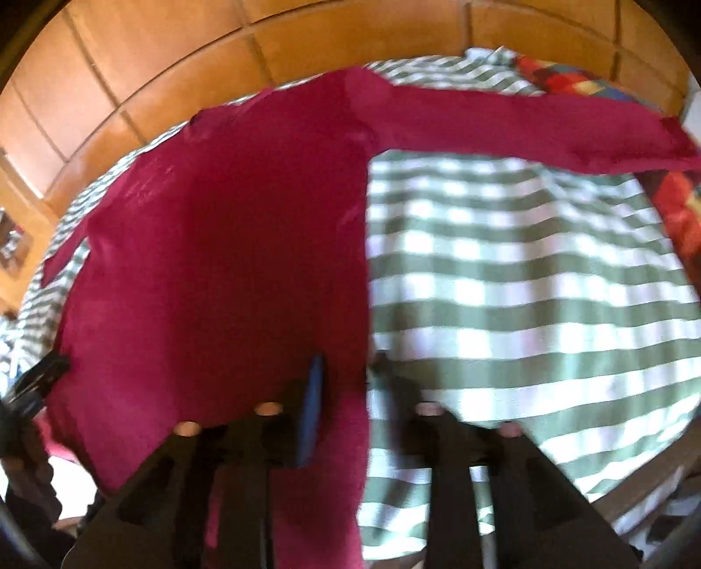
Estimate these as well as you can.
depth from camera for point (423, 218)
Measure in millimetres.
Approximately 164 millimetres.
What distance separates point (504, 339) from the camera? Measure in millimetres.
Approximately 121 millimetres.
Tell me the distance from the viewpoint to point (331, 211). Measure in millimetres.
Approximately 171 millimetres.
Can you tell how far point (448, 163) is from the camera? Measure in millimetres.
Approximately 187 millimetres.
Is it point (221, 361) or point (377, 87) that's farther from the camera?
Point (377, 87).
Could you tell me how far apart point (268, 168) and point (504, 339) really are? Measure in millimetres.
Approximately 213 millimetres.
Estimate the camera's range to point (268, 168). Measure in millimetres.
Approximately 204 millimetres.
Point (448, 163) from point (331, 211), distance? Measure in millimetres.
Approximately 104 millimetres.
